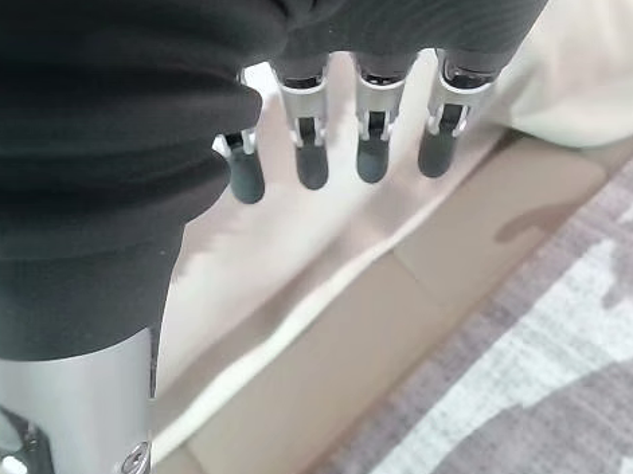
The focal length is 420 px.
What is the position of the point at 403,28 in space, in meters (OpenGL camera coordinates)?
(0.020, 0.046, -0.097)

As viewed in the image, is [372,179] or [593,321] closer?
[372,179]

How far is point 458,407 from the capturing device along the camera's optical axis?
51.7 cm

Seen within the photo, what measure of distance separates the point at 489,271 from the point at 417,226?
3.07 inches

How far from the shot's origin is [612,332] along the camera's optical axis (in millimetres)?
549

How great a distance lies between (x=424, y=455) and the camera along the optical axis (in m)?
0.494

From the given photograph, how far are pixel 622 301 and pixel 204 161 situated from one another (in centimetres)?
67.4

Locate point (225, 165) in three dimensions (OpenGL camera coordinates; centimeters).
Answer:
(-1.5, 1.2, -7.1)

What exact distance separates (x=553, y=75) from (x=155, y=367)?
37.2 cm

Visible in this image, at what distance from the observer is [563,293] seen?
0.579 meters

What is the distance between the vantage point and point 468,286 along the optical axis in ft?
1.172

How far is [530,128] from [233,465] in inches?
14.55

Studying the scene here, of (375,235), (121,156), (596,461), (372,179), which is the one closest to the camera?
(121,156)

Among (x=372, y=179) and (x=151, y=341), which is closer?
(x=151, y=341)

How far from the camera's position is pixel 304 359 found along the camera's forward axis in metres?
0.314

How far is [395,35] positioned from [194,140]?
0.061 meters

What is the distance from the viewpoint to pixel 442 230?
0.359m

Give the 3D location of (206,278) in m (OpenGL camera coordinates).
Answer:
(-0.060, -0.023, -0.237)

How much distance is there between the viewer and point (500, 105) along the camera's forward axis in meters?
0.351

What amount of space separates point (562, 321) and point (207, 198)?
24.30 inches

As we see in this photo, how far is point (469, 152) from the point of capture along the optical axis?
1.192 feet

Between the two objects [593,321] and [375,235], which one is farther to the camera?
[593,321]

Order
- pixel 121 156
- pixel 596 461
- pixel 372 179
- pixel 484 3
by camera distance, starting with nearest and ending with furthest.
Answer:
pixel 121 156, pixel 484 3, pixel 372 179, pixel 596 461
